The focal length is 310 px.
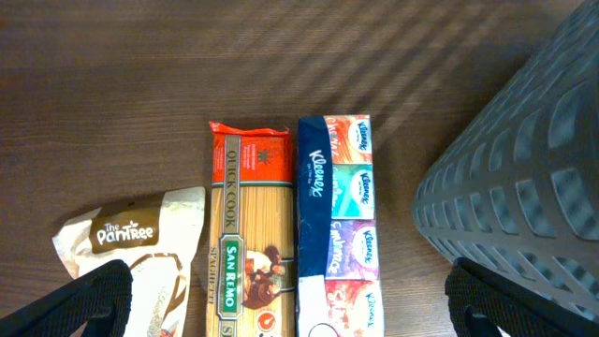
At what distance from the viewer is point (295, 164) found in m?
0.33

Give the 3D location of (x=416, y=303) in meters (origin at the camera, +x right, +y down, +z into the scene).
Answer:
(0.123, 0.144, 0.323)

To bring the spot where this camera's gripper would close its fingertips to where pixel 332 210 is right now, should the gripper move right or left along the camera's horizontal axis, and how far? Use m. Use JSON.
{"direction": "right", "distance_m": 0.030}

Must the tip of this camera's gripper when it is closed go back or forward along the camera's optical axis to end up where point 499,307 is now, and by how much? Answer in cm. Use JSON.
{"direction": "back", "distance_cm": 2.4}

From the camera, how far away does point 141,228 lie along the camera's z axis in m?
0.30

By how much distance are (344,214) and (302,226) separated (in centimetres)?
4.1

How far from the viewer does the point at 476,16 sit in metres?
0.40

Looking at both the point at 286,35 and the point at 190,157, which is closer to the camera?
the point at 190,157

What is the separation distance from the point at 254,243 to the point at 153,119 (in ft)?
0.64

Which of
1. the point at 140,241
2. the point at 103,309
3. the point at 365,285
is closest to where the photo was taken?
the point at 103,309

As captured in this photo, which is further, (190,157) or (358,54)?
(358,54)

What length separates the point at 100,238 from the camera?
11.53 inches

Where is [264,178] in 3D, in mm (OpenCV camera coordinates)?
(-38, 9, 314)

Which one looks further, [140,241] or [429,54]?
[429,54]

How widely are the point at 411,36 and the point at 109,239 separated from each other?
1.381 feet

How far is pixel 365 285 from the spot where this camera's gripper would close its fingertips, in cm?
19.9

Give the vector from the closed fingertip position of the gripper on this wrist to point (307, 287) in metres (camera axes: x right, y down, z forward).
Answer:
(0.006, 0.074, 0.180)

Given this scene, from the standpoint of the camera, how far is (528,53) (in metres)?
0.39

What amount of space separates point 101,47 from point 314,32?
269 mm

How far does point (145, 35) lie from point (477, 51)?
0.43 m

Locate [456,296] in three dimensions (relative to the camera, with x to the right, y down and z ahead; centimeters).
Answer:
(4.4, 3.6, 8.6)

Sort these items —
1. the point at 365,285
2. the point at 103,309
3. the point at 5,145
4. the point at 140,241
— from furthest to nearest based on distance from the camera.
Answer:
1. the point at 5,145
2. the point at 140,241
3. the point at 365,285
4. the point at 103,309

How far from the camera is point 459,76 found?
383mm

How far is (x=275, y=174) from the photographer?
31.6 centimetres

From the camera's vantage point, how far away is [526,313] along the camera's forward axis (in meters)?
0.06

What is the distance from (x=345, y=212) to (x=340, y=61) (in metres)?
0.20

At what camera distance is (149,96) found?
0.37 m
